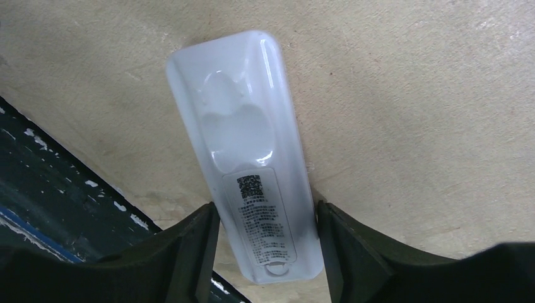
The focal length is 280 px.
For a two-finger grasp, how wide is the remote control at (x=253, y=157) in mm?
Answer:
The remote control at (x=253, y=157) measures 47 mm across.
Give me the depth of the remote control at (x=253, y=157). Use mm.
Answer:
The remote control at (x=253, y=157) sits 118 mm from the camera.
